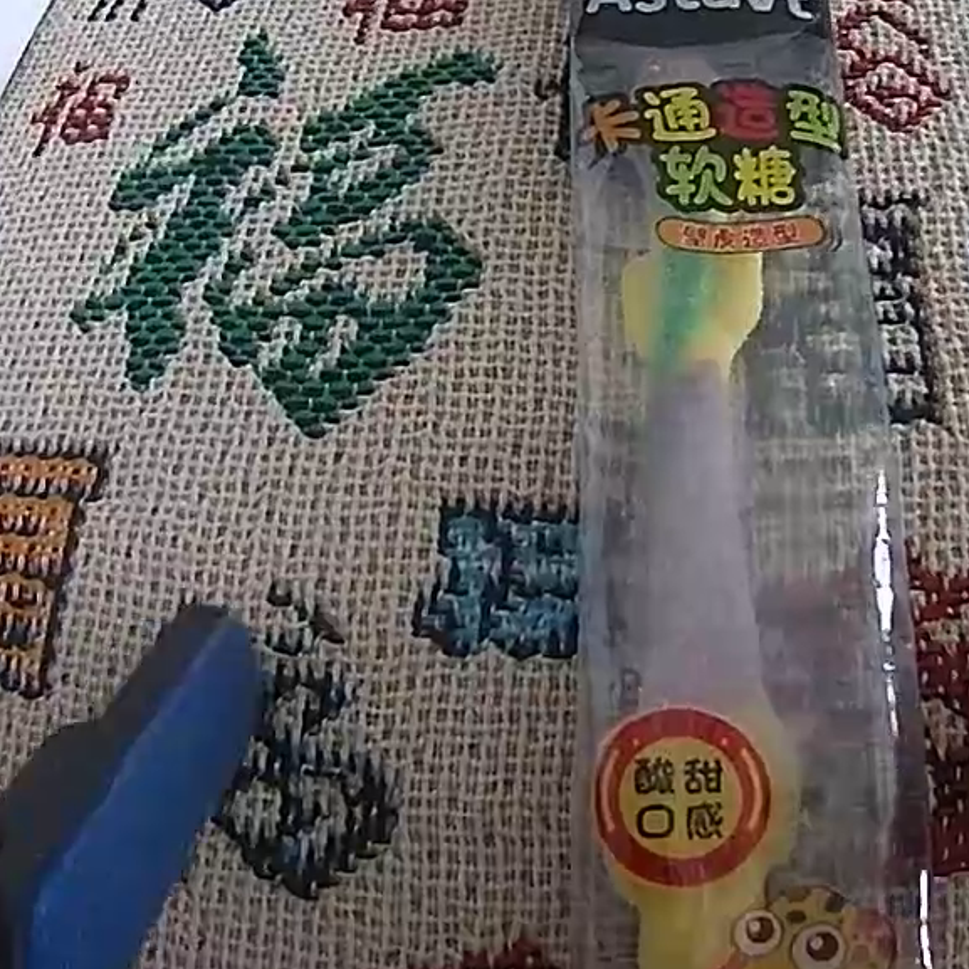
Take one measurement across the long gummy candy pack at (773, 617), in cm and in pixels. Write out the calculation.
Actual size ≈ 3.6 cm
Endpoints: (577, 625), (904, 613)
Size in the image = √((904 - 577)² + (625 - 613)²) = 327 px
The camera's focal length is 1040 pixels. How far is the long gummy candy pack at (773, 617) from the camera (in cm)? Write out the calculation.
Depth = focal length · actual size / size in the image = 1040 · 3.6 / 327 = 11.4 cm
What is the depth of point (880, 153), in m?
0.15
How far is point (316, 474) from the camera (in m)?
0.12
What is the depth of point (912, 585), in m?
0.12
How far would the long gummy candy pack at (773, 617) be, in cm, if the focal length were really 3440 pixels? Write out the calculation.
Depth = focal length · actual size / size in the image = 3440 · 3.6 / 327 = 37.9 cm
